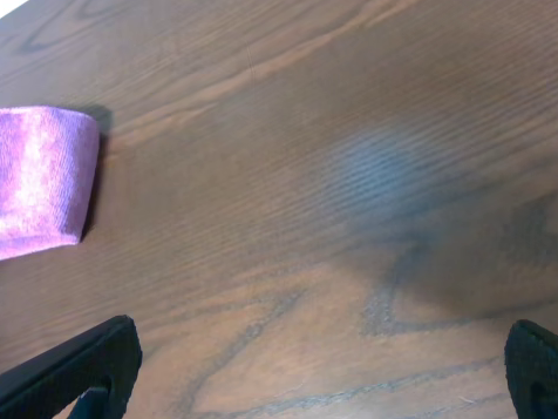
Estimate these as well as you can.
The lateral correction needed for the purple cloth @ (22,149) is to the left.
Measured along the approach axis, the fingertips are short of the purple cloth @ (22,149) by 250 millimetres.
